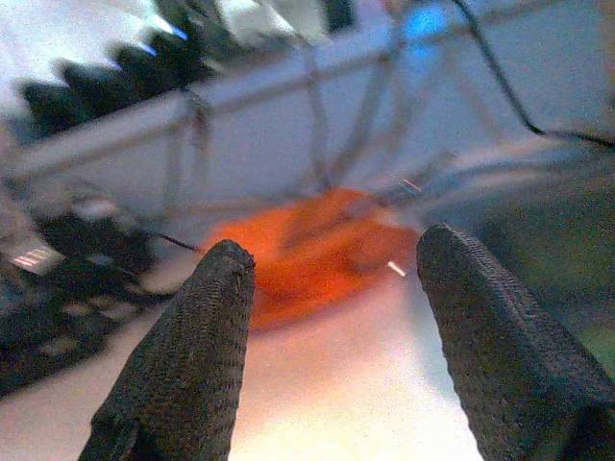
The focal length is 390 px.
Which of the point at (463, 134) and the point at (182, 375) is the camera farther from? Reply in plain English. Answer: Looks like the point at (463, 134).
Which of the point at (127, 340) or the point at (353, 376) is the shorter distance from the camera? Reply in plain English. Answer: Should be the point at (353, 376).
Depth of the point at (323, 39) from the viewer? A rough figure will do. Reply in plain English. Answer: That's 18 inches.
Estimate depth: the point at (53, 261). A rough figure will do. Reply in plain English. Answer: Estimated at 20 inches.
